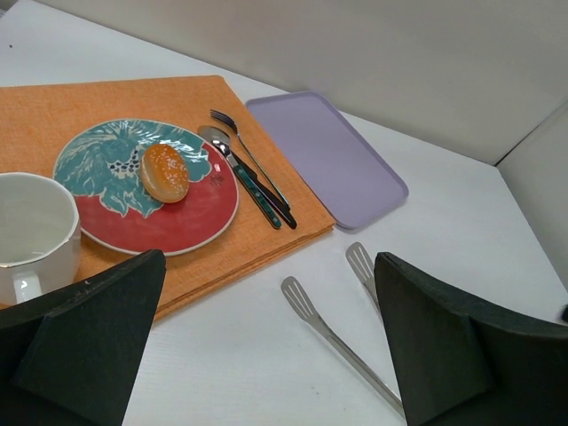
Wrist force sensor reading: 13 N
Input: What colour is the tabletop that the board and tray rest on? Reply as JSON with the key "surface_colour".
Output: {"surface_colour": "white"}
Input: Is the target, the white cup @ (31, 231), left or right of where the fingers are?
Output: Confirmed: left.
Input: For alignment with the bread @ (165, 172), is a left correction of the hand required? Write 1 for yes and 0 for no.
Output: 1
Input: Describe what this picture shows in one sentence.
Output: A robot gripper's dark fingers are seen over a white surface with an orange-brown board carrying a red and teal plate with a bun, a white mug and some cutlery, beside a purple tray and two slotted grey utensils.
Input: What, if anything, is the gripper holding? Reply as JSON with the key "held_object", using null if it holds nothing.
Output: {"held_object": null}
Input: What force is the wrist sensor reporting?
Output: The wrist sensor is reporting 13 N.
